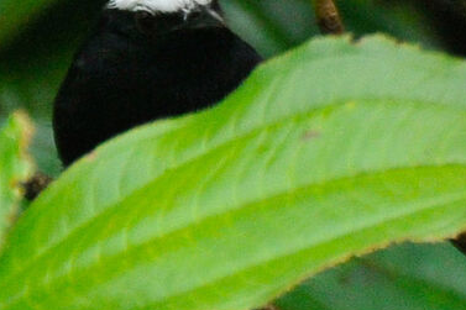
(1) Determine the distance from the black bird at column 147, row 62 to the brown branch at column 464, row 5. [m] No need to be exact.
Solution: Roughly 0.07 meters.
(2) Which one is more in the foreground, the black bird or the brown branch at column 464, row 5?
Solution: The brown branch.
